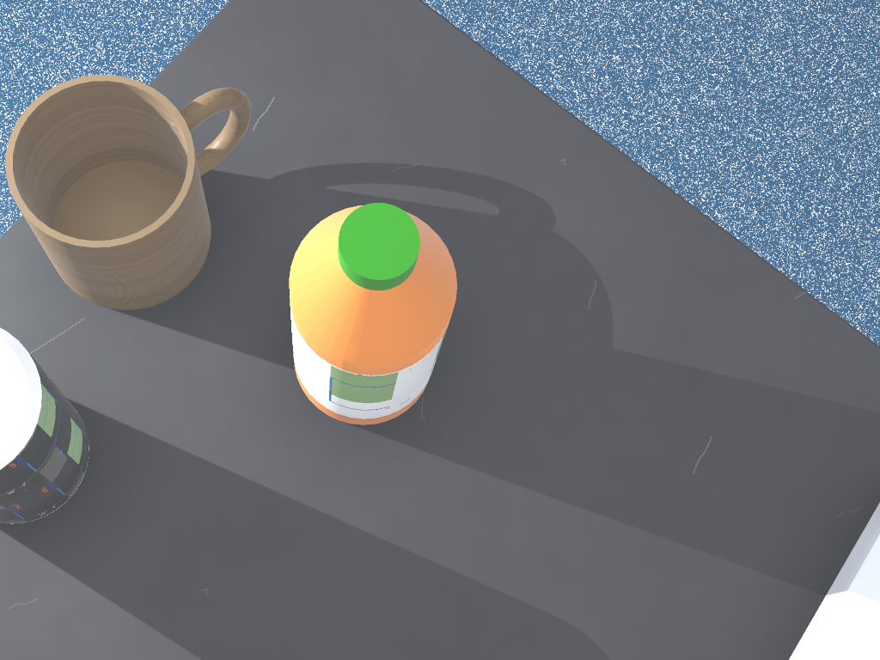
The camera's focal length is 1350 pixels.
For this image, is the camera closer to the mug @ column 119, row 185 or not, when compared with the bottle @ column 369, row 311? no
For this image, is the camera closer to the point at column 17, row 213 or not, when compared with the point at column 118, row 194? no
For this image, is the camera closer to the point at column 345, row 287 or not, when compared with the point at column 137, row 178? yes
For this image, is the camera closer to the point at column 667, row 221 or not, when compared with the point at column 317, row 377? no
dist the point at column 17, row 213 to the mug @ column 119, row 185? Tell me briefly. Close to 73.7 cm.
